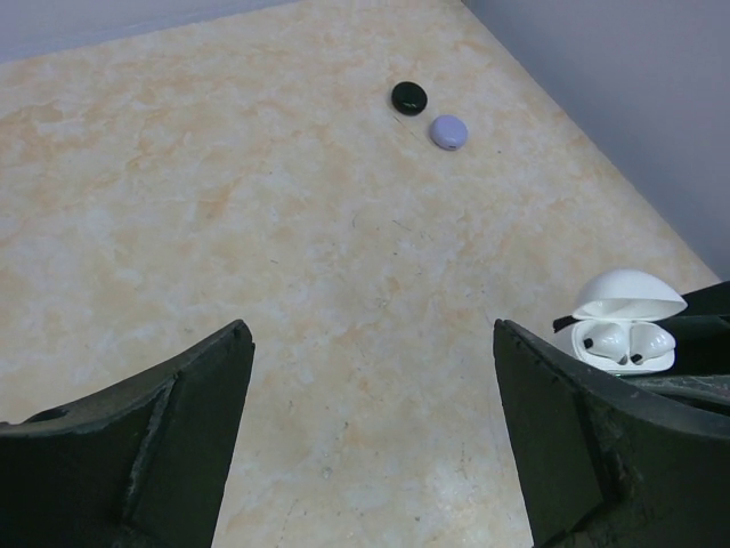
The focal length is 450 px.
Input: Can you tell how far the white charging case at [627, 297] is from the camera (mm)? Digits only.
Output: 166
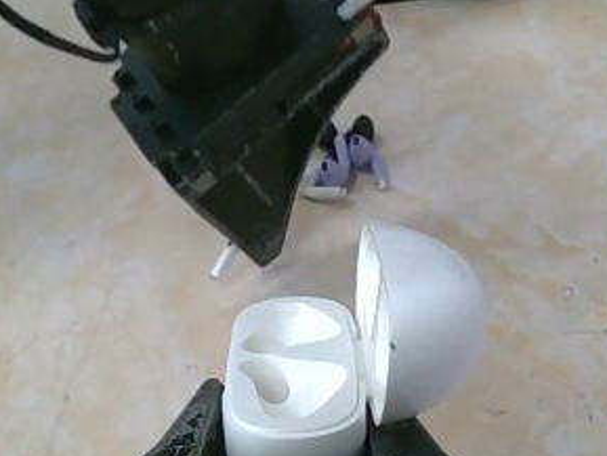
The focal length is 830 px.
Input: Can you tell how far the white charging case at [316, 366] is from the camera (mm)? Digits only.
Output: 124
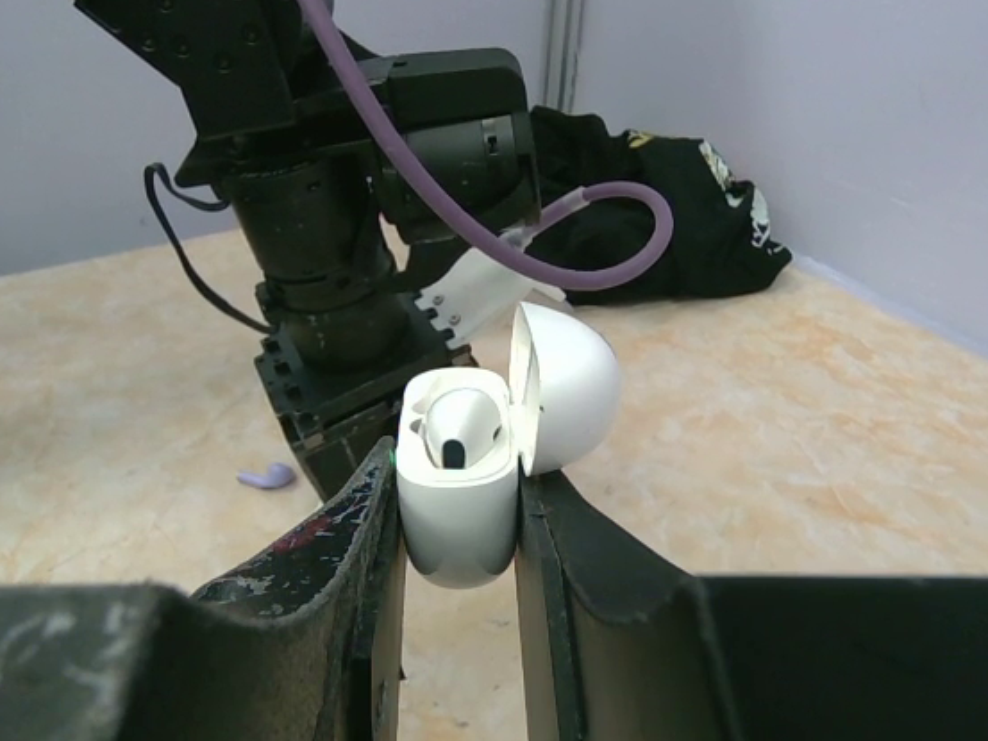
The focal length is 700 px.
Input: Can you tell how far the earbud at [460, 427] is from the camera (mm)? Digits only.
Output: 115
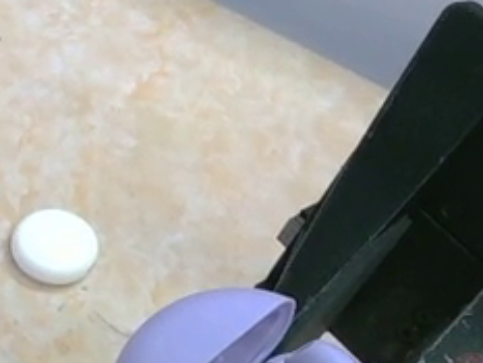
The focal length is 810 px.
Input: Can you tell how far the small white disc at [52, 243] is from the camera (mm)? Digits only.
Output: 471
